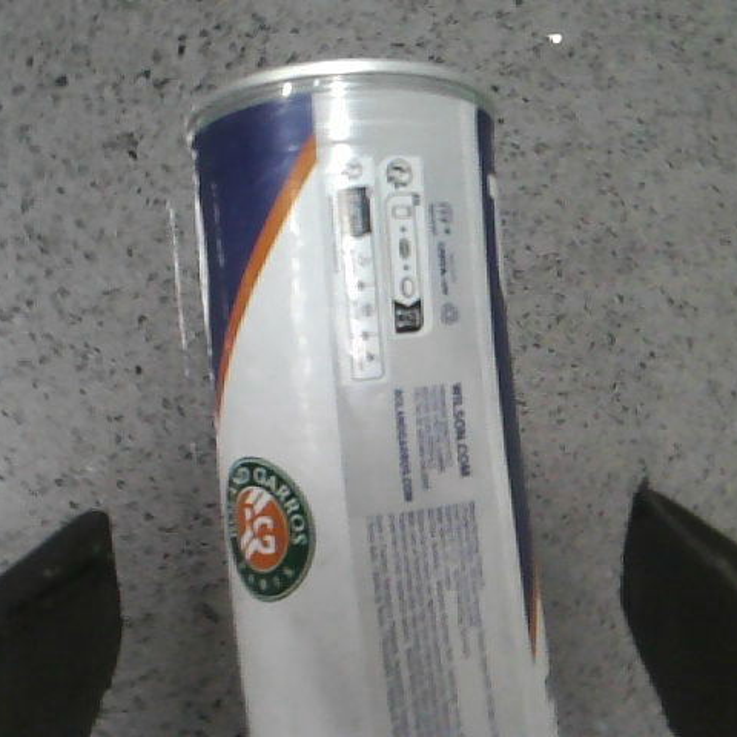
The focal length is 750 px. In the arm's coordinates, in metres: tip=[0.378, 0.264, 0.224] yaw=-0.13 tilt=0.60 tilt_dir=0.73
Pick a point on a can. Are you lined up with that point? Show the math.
Can: pixel (387, 614)
Spot straight below the gripper: (305, 529)
Gap right in the picture ≈ 0.015 m
Gap up in the picture ≈ -0.017 m
Picture right, in the arm's axes = (cos(yaw), sin(yaw)) = (cos(-0.13), sin(-0.13)) = (0.992, -0.130)
Picture up, in the arm's axes = (-sin(yaw), cos(yaw)) = (0.130, 0.992)
Move = gap right · picture right + gap up · picture up = 0.015 · (0.992, -0.130) + (-0.017) · (0.130, 0.992) = (0.013, -0.019) m
New position = tip + move = (0.378, 0.264) + (0.013, -0.019) = (0.391, 0.245) m
Distance to move = √(0.013² + (-0.019)²) = 0.023 m
Lined up (within 0.02 m)? 0.023 ≥ 0.02, so no
